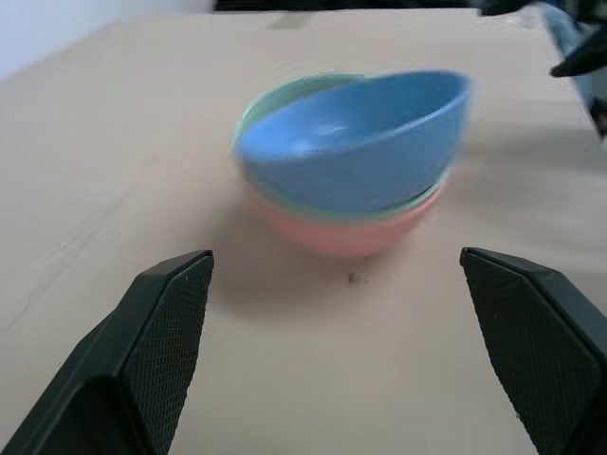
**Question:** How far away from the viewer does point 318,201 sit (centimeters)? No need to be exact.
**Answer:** 20 cm

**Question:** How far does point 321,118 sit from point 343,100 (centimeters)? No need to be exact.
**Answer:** 2 cm

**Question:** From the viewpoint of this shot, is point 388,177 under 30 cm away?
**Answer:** Yep

